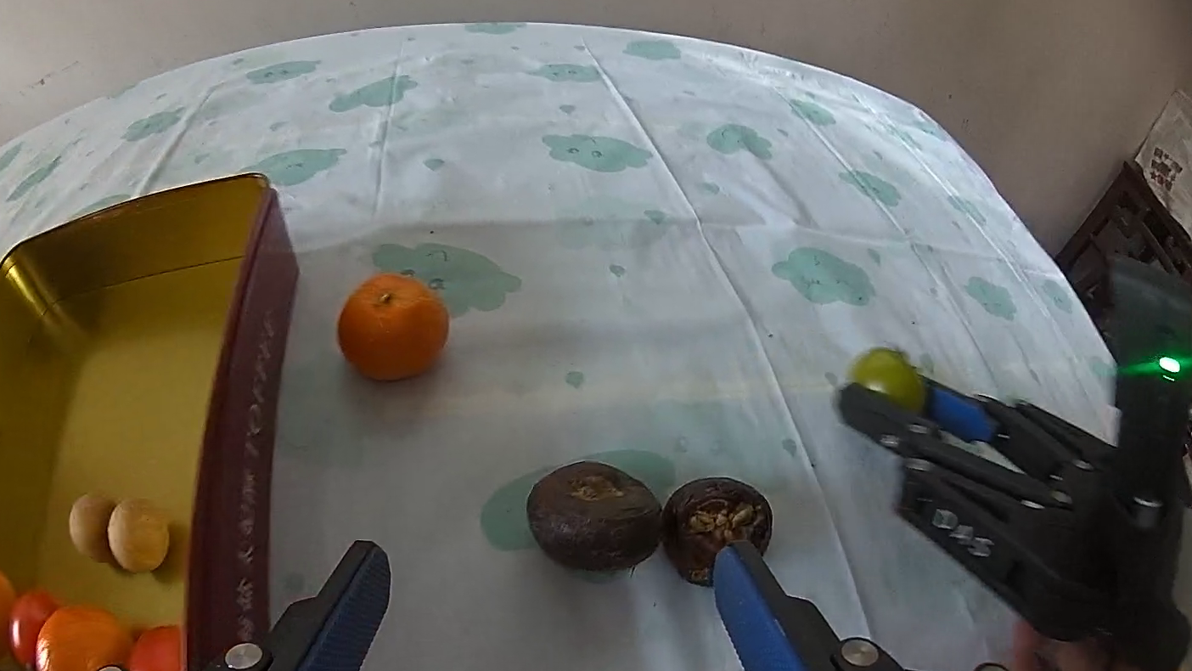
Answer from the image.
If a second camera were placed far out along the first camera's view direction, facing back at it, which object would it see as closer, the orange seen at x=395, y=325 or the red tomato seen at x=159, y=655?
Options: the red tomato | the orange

the orange

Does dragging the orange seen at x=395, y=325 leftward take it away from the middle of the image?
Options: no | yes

yes

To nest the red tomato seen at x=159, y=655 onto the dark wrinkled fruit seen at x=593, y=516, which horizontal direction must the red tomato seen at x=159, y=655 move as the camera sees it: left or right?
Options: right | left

right

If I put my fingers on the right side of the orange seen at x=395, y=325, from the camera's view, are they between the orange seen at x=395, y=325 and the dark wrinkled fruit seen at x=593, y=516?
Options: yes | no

yes

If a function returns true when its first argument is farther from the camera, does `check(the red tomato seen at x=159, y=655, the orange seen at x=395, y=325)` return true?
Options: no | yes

no

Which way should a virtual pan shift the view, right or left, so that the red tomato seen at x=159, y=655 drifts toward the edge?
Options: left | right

right

